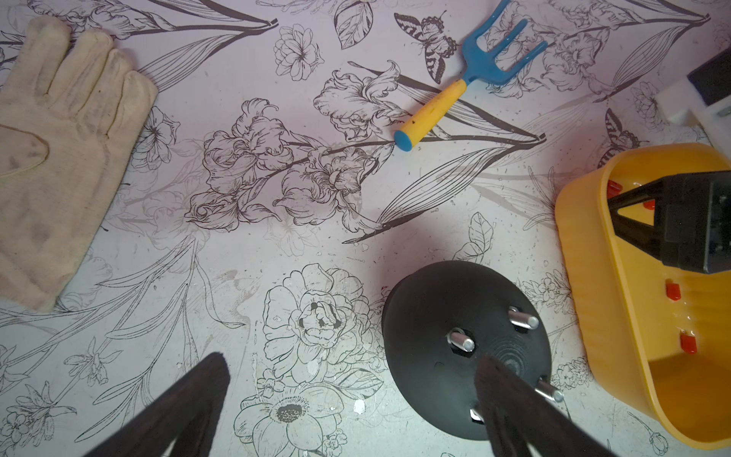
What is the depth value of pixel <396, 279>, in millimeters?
~267 mm

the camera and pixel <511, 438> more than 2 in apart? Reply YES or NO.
YES

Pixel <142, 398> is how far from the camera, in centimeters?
~22.7 cm

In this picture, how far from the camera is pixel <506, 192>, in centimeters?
~29.5 cm

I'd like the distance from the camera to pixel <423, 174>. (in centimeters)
~28.7 cm

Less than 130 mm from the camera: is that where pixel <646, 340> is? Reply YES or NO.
NO

